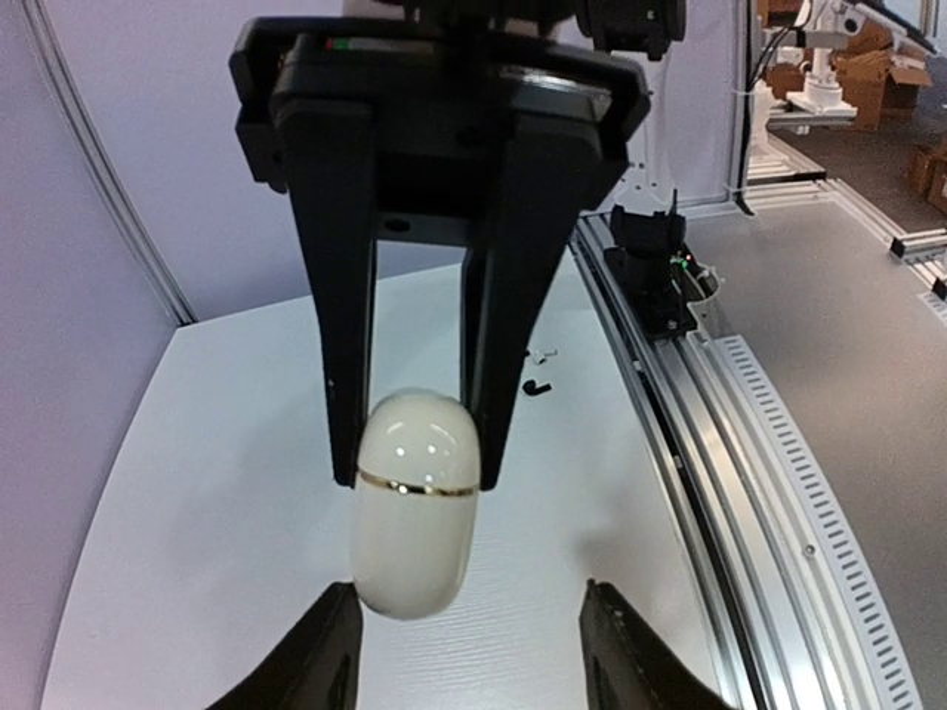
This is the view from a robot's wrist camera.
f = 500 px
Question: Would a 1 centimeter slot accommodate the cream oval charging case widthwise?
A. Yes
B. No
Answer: B

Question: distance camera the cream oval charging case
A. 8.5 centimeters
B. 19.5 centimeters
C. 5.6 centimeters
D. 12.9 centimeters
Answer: A

